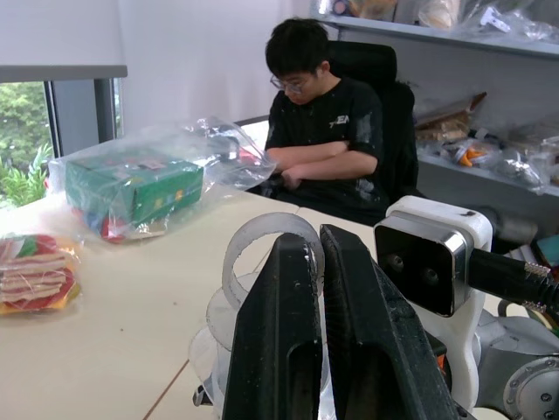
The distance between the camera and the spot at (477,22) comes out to 1251 millimetres.
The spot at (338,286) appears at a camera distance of 71 millimetres.
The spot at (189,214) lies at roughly 579 millimetres from the camera.
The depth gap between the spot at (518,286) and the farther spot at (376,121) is 957 millimetres.
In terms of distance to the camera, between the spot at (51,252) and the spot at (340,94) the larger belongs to the spot at (340,94).
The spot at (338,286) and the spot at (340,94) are 1105 millimetres apart.
